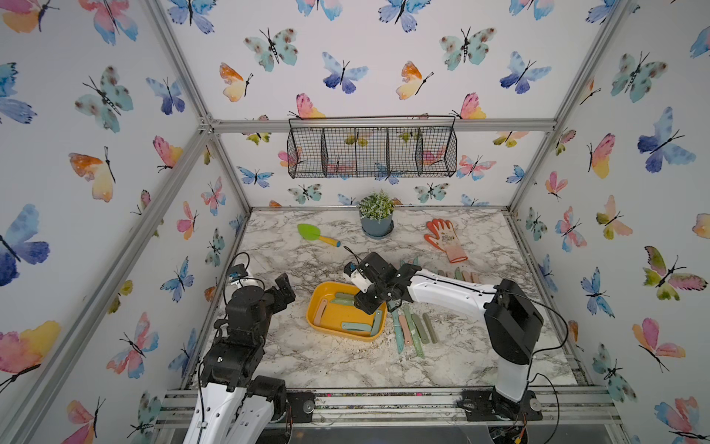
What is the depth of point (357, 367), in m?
0.825
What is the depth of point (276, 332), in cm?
89.2
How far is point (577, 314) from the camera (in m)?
0.887
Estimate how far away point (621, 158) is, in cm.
77.1
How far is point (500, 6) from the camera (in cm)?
72.7
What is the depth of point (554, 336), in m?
0.880
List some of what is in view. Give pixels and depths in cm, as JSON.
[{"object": "green yellow toy trowel", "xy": [310, 232], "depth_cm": 115.9}, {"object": "red white garden glove", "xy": [444, 235], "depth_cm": 111.3}, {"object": "aluminium front rail", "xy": [334, 408], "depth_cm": 76.5}, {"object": "potted green plant", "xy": [376, 210], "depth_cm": 101.0}]
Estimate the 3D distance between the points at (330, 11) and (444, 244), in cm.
82.2
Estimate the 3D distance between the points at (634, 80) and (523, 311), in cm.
67.8
